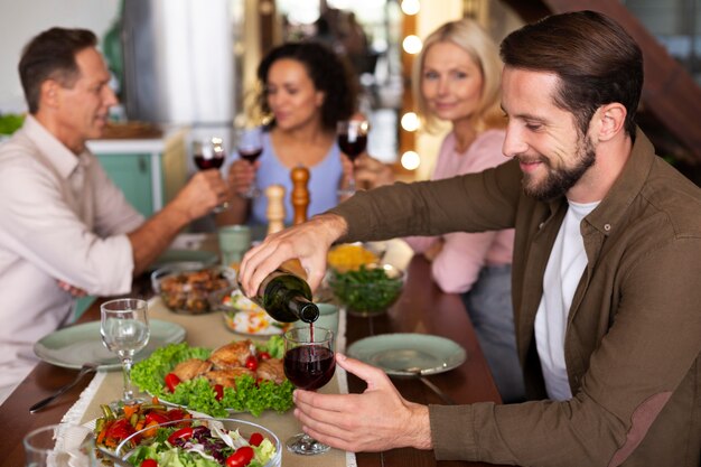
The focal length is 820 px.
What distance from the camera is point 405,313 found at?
2180 millimetres

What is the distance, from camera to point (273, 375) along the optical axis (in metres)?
1.54

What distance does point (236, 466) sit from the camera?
3.67 feet

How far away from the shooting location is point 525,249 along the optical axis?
6.23 feet

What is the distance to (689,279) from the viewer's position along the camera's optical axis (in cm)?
136

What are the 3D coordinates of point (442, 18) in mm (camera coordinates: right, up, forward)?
(620, 1442, 5484)

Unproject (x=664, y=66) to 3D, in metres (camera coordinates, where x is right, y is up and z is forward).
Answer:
(1.27, 0.67, 3.30)

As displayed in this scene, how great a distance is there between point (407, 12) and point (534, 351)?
423 centimetres

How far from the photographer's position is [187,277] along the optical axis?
2.19 metres

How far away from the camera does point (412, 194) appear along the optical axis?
2027 millimetres

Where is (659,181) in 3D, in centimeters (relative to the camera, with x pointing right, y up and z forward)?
(57, 10, 152)

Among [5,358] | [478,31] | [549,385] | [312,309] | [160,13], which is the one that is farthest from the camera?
[160,13]

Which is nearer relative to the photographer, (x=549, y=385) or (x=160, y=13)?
(x=549, y=385)

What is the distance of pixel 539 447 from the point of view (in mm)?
1321

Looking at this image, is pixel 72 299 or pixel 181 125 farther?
pixel 181 125

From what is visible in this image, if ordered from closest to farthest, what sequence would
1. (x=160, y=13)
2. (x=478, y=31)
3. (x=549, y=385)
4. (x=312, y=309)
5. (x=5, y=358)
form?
(x=312, y=309)
(x=549, y=385)
(x=5, y=358)
(x=478, y=31)
(x=160, y=13)

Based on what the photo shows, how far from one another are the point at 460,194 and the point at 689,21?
13.7 feet

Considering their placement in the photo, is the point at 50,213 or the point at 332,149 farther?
the point at 332,149

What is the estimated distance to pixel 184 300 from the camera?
211cm

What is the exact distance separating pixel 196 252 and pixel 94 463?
176 cm

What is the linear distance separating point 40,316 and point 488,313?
1337mm

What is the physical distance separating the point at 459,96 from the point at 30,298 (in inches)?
62.3

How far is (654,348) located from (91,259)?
5.02ft
